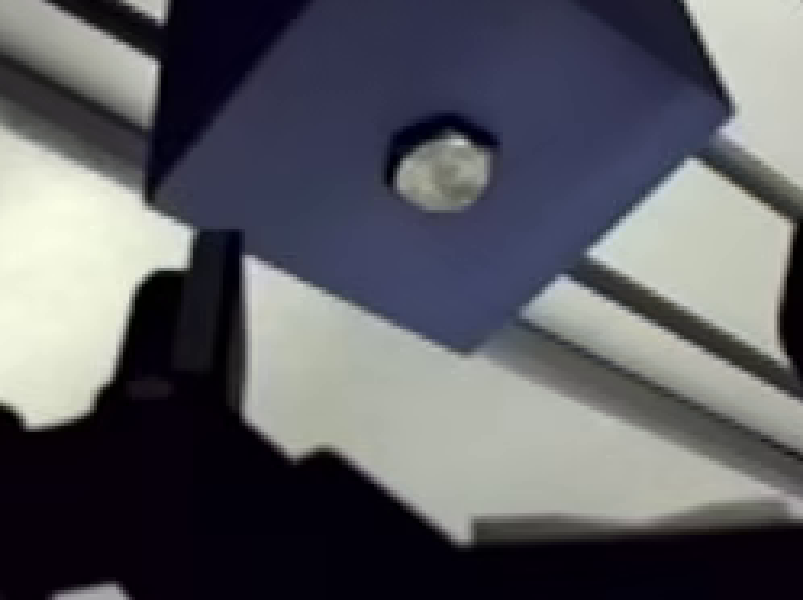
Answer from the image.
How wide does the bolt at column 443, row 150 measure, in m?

0.018

